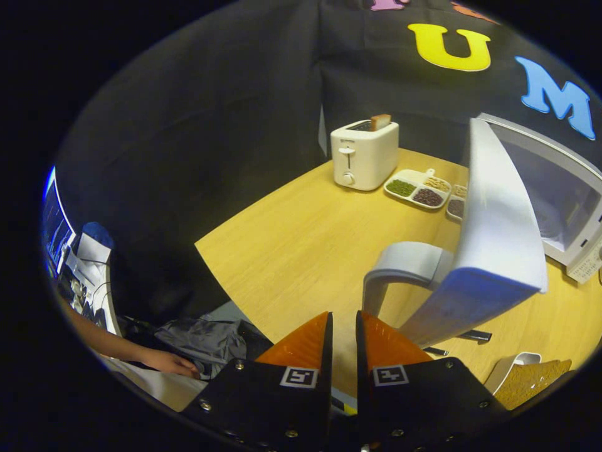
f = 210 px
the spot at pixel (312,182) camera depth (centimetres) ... 57.4
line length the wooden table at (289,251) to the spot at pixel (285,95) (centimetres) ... 77.9
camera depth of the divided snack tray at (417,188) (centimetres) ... 45.0
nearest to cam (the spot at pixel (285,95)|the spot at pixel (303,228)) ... spot at pixel (303,228)
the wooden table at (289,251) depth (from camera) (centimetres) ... 39.1
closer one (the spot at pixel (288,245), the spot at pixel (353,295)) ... spot at pixel (353,295)
